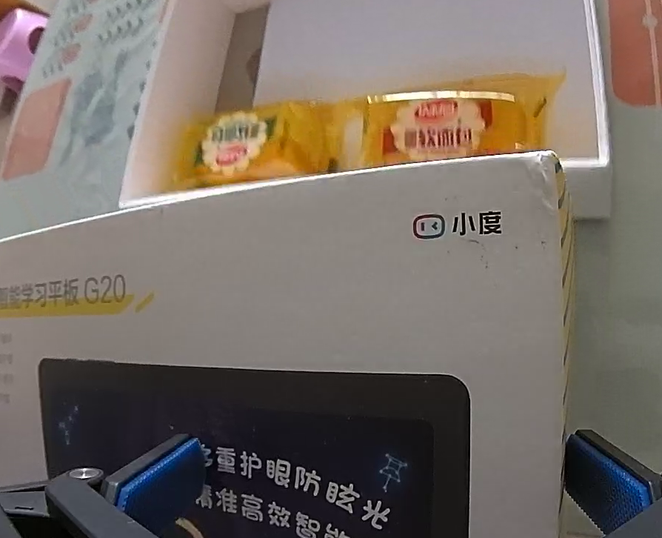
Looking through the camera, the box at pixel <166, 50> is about 314 mm away.
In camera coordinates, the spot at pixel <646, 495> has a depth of 81 mm.
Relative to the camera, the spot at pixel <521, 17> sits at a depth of 263 mm.
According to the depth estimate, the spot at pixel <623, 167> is 234 mm from the camera.
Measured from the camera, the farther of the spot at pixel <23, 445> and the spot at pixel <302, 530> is the spot at pixel <23, 445>.
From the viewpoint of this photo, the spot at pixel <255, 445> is 124 mm away.
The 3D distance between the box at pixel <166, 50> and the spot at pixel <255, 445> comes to 273 mm.
